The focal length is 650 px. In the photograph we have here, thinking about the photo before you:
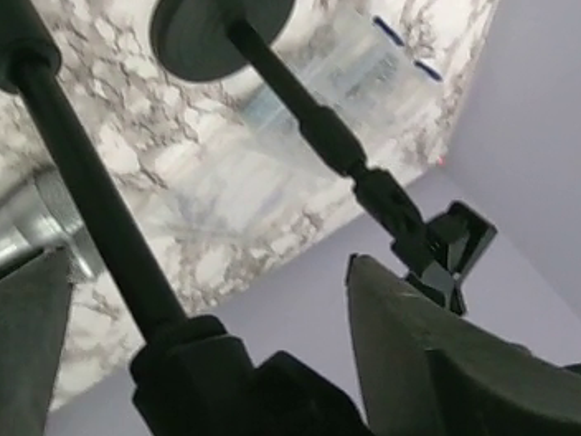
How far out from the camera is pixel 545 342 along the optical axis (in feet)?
2.991

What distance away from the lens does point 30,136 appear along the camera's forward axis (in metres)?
0.416

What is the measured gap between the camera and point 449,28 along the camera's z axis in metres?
0.658

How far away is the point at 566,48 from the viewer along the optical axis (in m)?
0.653

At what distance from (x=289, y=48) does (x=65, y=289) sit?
0.406m

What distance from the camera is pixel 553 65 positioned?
0.682 m

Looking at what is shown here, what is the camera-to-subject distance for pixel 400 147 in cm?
84.3

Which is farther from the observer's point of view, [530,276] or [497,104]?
[530,276]

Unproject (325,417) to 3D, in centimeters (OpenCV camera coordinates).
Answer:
(0.6, 3.5, 11.6)

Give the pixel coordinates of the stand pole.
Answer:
[75, 170]

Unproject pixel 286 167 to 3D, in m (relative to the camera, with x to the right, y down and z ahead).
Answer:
(-0.005, -0.054, 0.687)

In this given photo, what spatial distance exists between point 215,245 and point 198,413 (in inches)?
24.11

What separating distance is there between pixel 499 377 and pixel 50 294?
0.295 ft

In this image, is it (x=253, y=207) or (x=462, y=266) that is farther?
(x=253, y=207)

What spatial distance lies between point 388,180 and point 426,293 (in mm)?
66

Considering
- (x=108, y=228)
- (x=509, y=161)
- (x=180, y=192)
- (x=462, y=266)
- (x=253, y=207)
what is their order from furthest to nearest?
(x=509, y=161) → (x=253, y=207) → (x=180, y=192) → (x=462, y=266) → (x=108, y=228)

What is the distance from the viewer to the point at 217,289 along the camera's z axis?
2.790ft

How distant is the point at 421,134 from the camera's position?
851mm
